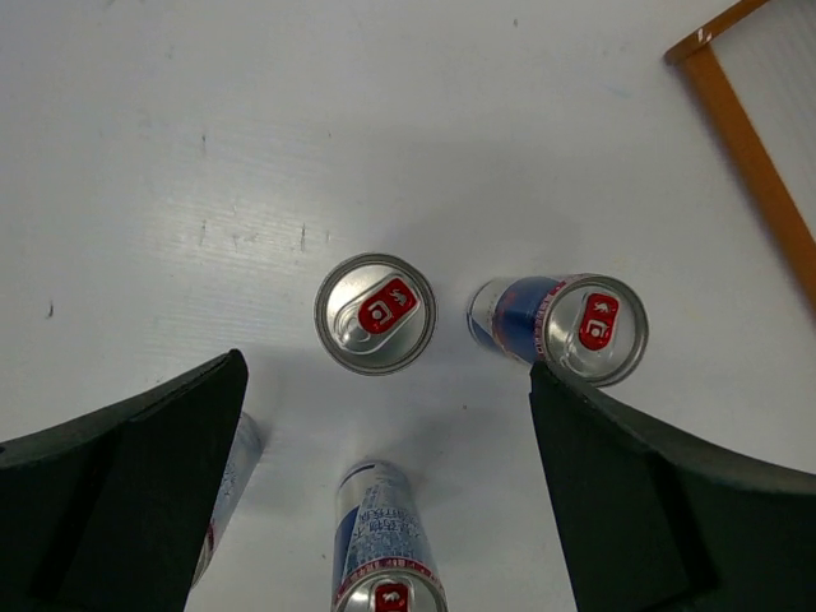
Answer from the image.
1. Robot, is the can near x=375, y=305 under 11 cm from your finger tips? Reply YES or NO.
YES
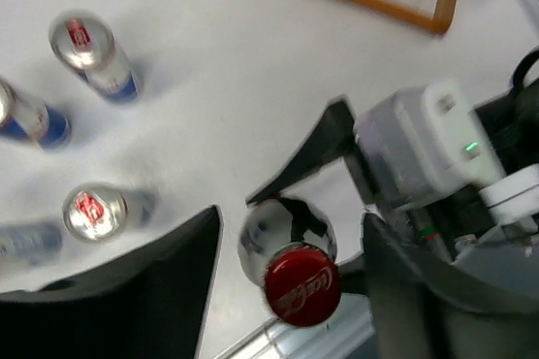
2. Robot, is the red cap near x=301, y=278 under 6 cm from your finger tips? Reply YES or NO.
YES
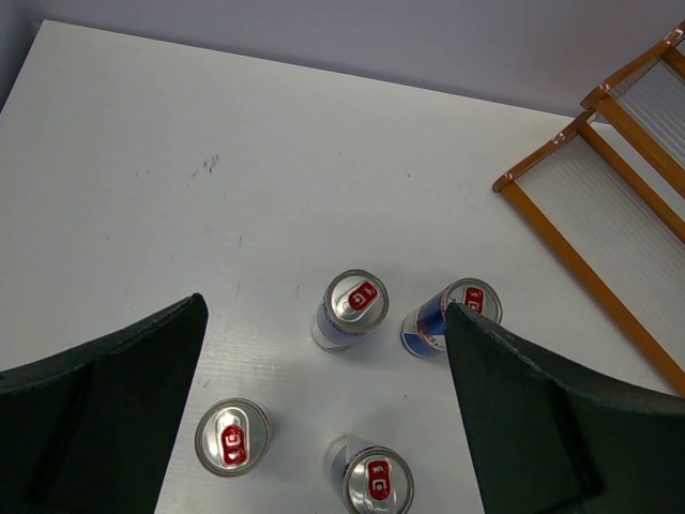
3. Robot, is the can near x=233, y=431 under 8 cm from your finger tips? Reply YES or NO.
NO
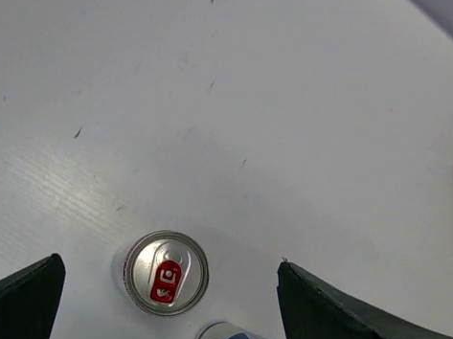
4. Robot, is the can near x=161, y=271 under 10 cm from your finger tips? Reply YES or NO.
YES
